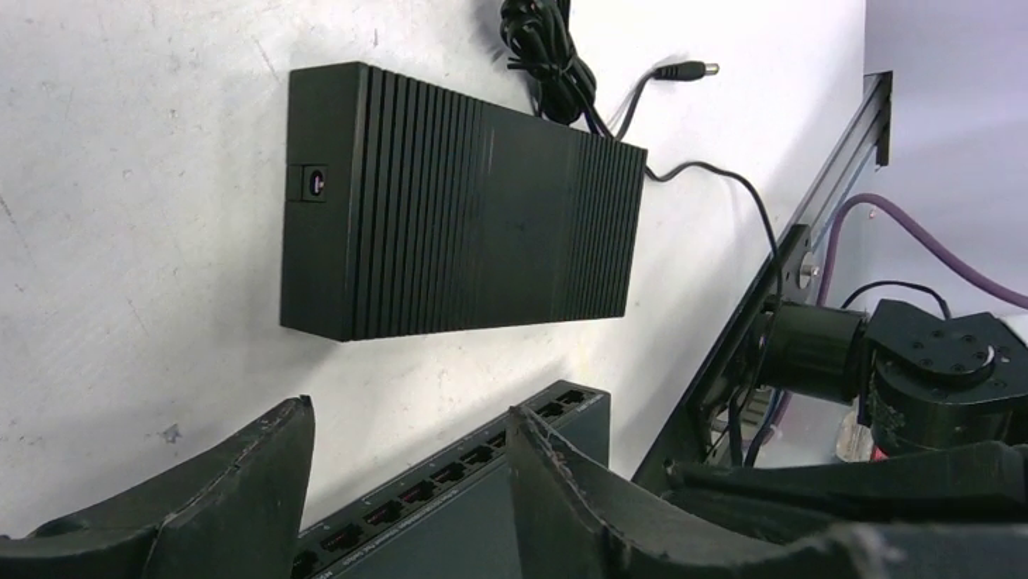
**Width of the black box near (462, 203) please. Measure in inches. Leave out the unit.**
2.5

